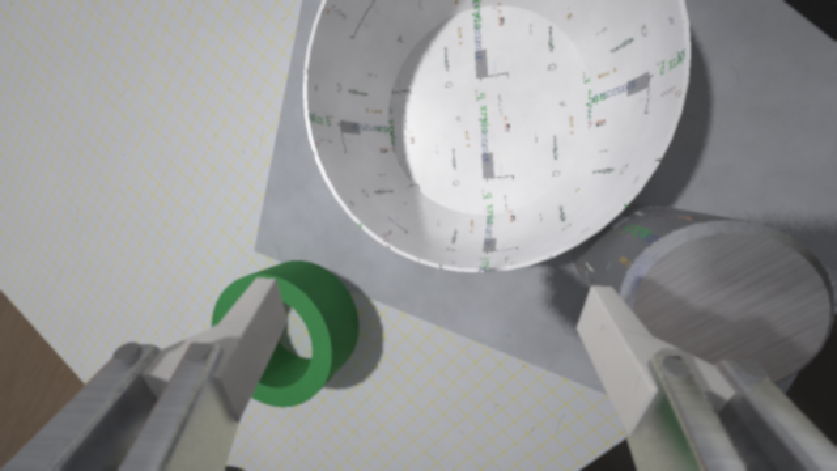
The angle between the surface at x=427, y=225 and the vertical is 24 degrees.
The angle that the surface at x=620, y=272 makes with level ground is 89 degrees.
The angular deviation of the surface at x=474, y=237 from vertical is 25 degrees.
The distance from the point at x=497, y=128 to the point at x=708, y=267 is 16 cm.
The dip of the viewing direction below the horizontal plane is 72 degrees.
